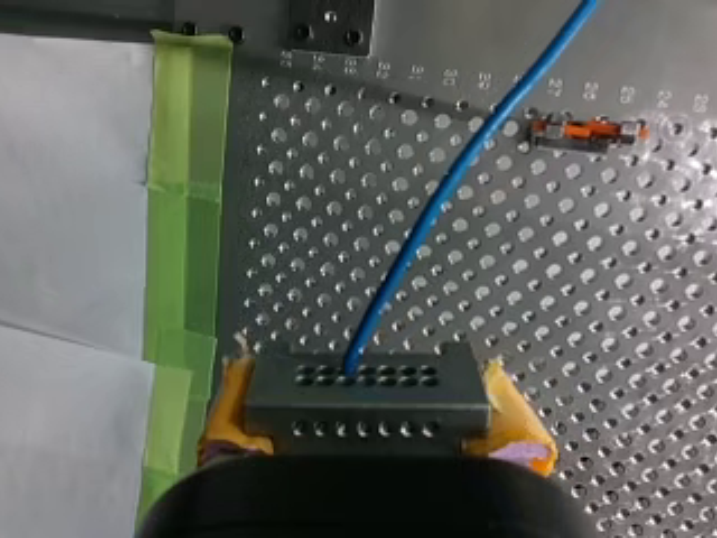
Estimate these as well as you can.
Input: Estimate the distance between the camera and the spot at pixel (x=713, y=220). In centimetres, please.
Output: around 39.3 centimeters
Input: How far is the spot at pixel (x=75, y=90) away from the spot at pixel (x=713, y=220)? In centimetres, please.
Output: around 40.2 centimeters
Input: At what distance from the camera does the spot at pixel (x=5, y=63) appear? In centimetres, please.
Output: around 44.9 centimeters
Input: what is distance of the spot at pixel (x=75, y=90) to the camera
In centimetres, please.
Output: around 44.3 centimeters
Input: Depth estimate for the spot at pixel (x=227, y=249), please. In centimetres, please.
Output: around 44.4 centimeters
